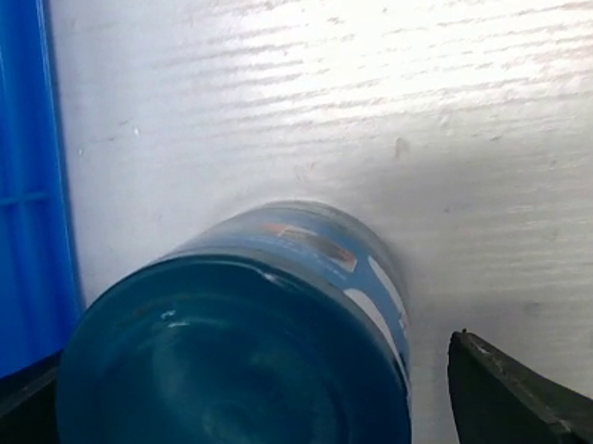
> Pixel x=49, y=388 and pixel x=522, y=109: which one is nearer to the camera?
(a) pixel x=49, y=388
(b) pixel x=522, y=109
a
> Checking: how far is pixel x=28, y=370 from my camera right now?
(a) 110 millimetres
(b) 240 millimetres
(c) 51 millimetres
a
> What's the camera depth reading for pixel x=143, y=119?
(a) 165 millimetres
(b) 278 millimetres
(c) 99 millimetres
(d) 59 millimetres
a
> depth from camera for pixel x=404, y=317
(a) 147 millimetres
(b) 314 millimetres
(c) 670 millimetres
a
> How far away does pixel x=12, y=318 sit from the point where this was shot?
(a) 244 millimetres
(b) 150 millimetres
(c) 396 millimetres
b
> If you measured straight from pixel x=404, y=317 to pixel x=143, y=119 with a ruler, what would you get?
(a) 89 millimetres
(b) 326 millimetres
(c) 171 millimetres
a
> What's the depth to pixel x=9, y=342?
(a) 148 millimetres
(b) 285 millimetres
a
